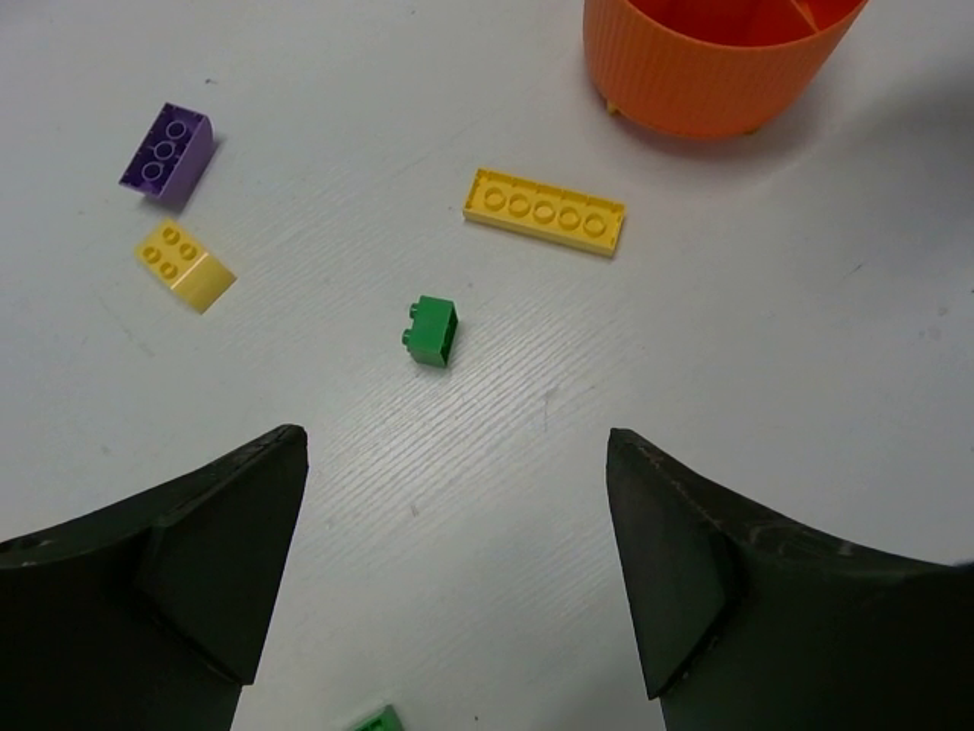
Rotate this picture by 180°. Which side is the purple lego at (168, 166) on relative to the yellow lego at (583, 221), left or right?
Right

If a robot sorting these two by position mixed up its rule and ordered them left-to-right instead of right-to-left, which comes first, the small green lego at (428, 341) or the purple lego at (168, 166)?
The purple lego

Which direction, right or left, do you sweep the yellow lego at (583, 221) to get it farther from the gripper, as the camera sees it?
Right

